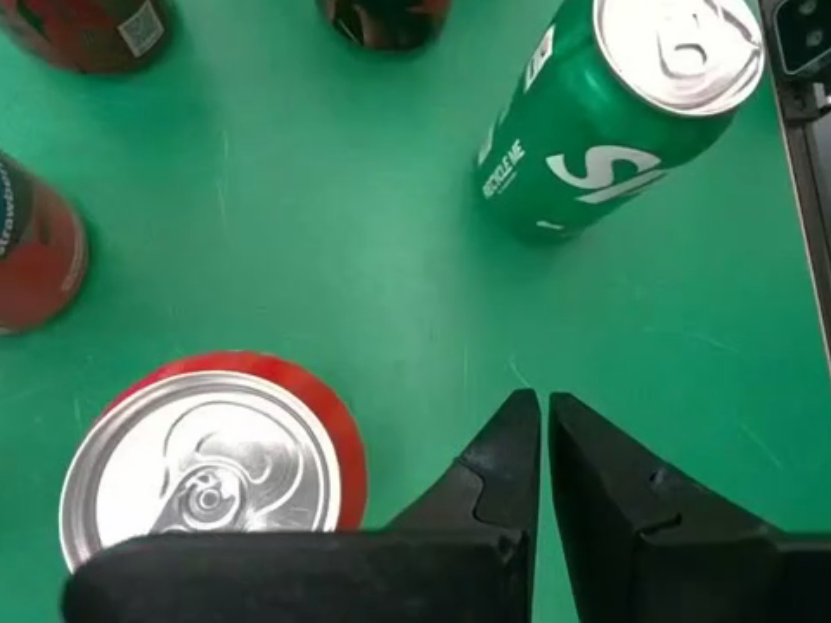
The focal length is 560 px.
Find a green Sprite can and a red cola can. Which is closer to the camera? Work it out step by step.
Green Sprite can: pixel (639, 77), depth ≈ 15.5 cm
Red cola can: pixel (374, 28), depth ≈ 24.5 cm
Depths: 15.5 < 24.5
Closer: green Sprite can
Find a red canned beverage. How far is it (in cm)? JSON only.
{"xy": [94, 35], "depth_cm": 20.9}
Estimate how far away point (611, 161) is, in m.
0.178
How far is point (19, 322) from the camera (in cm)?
19.9
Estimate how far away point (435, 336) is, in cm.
25.7
